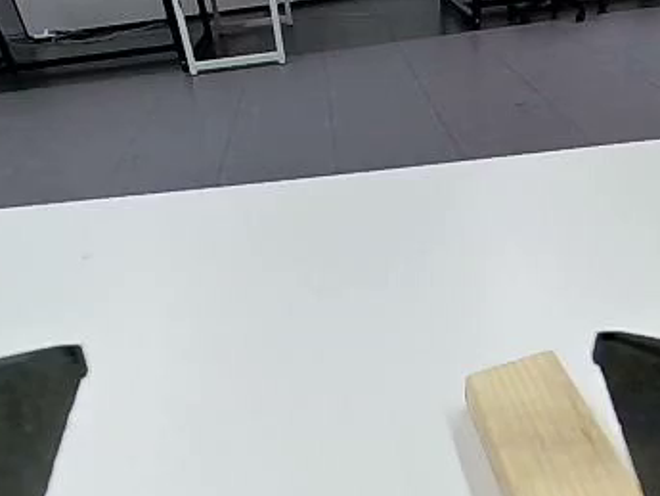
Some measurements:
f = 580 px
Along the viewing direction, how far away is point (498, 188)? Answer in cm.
~45.0 cm
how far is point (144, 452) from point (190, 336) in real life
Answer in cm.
~8.8 cm
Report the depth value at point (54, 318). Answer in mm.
~366 mm
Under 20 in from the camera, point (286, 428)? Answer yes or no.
yes
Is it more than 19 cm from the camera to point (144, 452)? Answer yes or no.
yes
